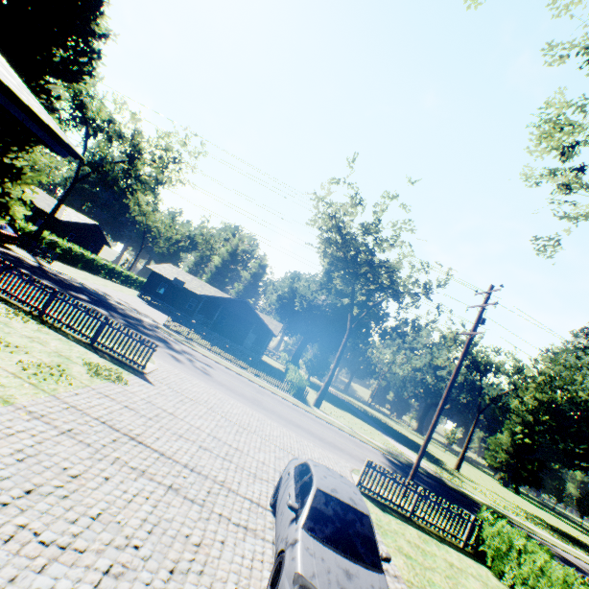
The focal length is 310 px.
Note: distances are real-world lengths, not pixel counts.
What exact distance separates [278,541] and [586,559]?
36.1m

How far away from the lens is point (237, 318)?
45.4 metres

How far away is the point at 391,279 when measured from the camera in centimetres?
3249

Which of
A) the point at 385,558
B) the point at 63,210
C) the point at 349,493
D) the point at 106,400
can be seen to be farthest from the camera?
the point at 63,210

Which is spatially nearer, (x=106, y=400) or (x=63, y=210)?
(x=106, y=400)

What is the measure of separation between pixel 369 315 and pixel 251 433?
71.2 feet

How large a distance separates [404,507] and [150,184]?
3551cm

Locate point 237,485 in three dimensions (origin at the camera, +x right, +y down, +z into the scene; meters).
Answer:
(-1.49, 5.03, 8.04)

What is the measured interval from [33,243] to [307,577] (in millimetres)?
36355

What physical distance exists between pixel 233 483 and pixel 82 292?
22.6 metres

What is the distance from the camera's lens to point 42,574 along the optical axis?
373 centimetres

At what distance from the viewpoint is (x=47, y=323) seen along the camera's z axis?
12.7 metres

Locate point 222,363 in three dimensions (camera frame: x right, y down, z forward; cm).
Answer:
(-601, 576, 2563)

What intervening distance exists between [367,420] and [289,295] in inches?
1029

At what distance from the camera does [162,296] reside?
149 feet

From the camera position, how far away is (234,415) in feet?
44.8

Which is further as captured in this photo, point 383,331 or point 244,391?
point 383,331

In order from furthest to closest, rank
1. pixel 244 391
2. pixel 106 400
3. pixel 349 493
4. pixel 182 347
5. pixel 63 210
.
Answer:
pixel 63 210 > pixel 182 347 > pixel 244 391 > pixel 106 400 > pixel 349 493

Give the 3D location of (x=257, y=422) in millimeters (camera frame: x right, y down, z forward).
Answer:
(-1714, 6024, 14370)

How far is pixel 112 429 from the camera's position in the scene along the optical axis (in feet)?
24.9

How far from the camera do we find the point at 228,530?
243 inches

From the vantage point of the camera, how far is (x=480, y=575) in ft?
34.9

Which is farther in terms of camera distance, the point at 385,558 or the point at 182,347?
the point at 182,347
